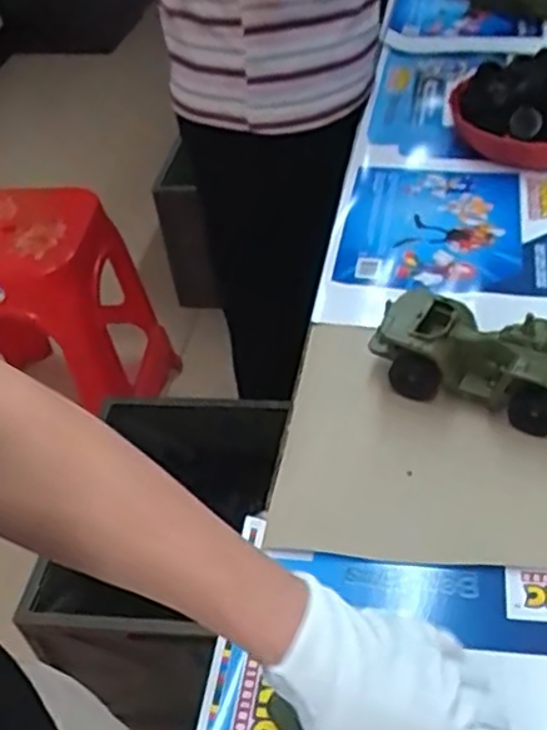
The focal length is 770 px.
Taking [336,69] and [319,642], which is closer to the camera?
[319,642]

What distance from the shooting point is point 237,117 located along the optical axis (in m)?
1.053

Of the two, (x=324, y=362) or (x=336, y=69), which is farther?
(x=336, y=69)

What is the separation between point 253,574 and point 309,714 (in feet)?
0.237

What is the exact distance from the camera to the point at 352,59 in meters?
1.083

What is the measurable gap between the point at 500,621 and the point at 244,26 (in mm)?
771

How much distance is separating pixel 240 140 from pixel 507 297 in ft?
1.431

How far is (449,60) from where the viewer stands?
119.8 centimetres

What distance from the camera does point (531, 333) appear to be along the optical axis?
63.9cm

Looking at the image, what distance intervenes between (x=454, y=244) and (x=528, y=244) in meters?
0.081

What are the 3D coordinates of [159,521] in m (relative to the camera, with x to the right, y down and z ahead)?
(-0.053, 0.073, 0.358)

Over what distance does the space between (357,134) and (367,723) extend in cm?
85.0

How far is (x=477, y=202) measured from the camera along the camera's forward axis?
932 mm

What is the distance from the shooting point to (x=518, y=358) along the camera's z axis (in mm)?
640

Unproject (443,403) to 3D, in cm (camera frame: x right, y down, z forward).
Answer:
(15.5, 3.5, 69.7)

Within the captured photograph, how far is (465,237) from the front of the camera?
2.922ft

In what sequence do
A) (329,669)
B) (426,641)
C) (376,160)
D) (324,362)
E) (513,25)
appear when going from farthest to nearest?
1. (513,25)
2. (376,160)
3. (324,362)
4. (426,641)
5. (329,669)

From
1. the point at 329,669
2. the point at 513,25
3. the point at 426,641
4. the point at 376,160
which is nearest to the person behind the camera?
the point at 329,669

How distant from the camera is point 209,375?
1985 millimetres

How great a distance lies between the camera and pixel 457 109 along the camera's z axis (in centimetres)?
103.4

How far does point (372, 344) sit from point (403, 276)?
0.145 meters

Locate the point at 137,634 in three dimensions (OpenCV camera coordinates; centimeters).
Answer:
(-17.6, 34.6, 98.0)

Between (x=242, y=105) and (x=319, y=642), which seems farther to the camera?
(x=242, y=105)
